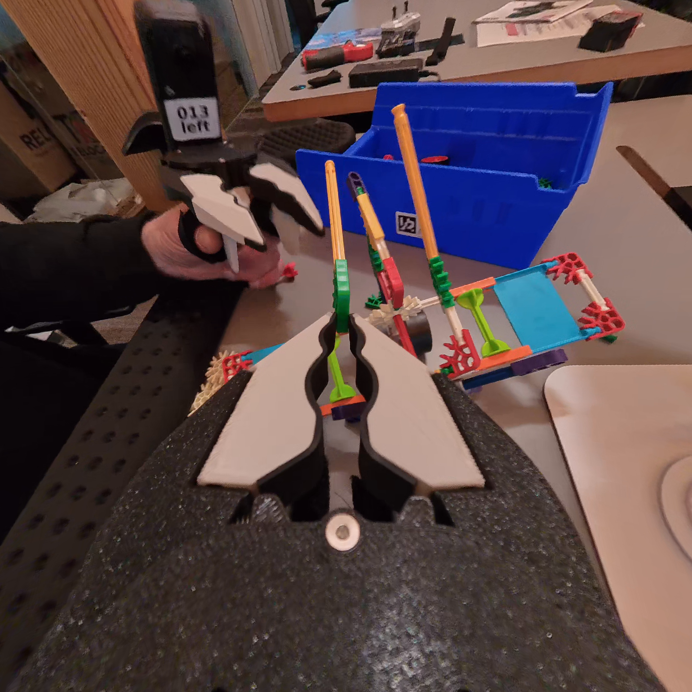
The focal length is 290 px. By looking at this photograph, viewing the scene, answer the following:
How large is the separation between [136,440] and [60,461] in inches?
2.51

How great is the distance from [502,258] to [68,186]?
298.6cm

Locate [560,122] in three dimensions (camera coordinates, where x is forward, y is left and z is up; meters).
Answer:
(0.349, -0.258, 0.269)

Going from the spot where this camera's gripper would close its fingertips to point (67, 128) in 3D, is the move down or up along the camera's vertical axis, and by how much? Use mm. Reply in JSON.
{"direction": "up", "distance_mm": 1550}

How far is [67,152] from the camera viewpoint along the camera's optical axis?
2.31m

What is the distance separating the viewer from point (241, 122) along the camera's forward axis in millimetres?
2912

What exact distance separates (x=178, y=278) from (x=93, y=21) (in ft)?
1.43

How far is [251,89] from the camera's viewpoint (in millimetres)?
3500

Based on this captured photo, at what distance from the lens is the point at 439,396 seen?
8.6 centimetres

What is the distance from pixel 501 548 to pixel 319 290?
12.28 inches

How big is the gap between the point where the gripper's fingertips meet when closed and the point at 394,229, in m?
0.24

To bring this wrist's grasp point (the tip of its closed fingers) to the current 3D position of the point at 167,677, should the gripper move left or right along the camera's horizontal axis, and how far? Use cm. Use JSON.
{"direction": "left", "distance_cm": 2.3}

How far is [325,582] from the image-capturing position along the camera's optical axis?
45mm

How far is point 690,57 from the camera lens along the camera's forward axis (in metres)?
0.45

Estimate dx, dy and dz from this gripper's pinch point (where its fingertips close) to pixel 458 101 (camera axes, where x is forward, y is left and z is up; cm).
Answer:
(23.2, -14.8, 30.9)

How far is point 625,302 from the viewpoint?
0.902ft

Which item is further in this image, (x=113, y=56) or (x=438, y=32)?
(x=438, y=32)

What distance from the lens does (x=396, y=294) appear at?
0.17 meters

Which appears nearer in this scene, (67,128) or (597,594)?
(597,594)

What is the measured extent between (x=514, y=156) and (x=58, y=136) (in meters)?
3.19

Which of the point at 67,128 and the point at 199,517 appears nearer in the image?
the point at 199,517

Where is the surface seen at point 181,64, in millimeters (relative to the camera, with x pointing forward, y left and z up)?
(204, 116, 198)

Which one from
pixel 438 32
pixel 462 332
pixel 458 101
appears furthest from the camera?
pixel 438 32

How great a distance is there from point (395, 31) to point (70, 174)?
2.93 m

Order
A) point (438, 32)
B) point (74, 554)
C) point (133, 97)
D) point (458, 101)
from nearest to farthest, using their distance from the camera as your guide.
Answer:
point (74, 554) → point (458, 101) → point (133, 97) → point (438, 32)

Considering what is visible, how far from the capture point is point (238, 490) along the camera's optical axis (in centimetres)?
6.2

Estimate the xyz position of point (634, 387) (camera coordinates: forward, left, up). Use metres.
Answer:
(0.227, -0.225, -0.032)
